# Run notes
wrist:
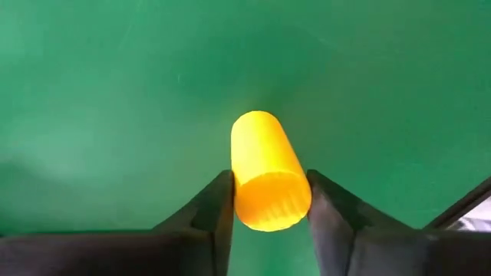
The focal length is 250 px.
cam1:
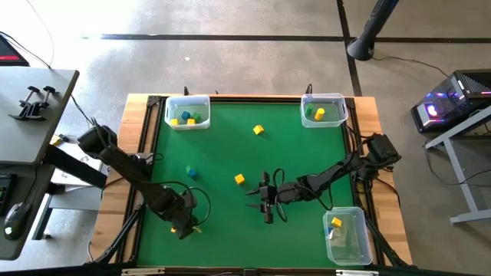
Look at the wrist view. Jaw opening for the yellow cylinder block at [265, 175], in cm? 2.7 centimetres
